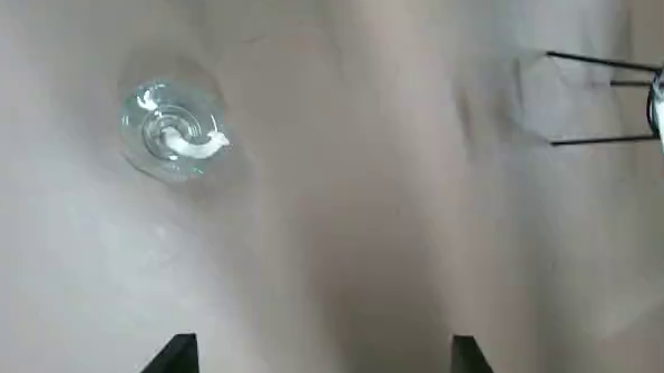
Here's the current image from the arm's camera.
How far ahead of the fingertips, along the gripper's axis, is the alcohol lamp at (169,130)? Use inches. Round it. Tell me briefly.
It's 9 inches.
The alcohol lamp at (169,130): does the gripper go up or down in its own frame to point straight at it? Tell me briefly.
It's up in the gripper's frame.
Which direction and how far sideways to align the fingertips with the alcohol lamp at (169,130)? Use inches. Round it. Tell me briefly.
That's 6 inches left.
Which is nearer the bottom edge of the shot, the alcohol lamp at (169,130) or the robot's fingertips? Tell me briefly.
The robot's fingertips are nearer the bottom of the shot than the alcohol lamp at (169,130).
